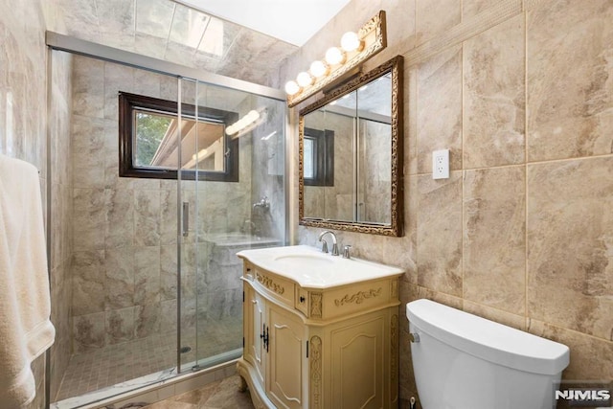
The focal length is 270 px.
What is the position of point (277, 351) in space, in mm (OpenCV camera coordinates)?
(-133, 668, 1228)

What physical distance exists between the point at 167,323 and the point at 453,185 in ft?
8.27

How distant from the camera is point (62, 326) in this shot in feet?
5.83

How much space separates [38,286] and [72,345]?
1.86 m

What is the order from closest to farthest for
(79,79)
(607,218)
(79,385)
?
(607,218), (79,385), (79,79)

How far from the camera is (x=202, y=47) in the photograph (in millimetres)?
2051

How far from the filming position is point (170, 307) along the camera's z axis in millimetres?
2408

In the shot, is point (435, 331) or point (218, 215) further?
point (218, 215)

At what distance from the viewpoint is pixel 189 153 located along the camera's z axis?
1.84 meters

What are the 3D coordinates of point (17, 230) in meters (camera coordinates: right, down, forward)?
(-0.70, 0.06, 0.65)

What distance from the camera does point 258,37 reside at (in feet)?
6.40

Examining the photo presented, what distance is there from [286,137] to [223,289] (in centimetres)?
126

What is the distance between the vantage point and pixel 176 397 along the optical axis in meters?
1.61

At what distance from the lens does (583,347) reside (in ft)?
2.45

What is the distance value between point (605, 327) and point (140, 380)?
218 centimetres

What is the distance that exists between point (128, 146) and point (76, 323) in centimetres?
143

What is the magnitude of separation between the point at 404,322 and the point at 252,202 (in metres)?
1.39

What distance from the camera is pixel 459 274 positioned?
1.03 metres

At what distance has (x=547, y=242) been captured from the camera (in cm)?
81

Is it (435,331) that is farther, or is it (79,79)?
(79,79)

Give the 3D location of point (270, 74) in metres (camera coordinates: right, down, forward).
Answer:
(-0.32, -1.17, 2.42)

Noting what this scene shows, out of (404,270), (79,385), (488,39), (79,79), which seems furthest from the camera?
(79,79)

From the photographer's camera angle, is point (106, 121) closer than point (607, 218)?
No
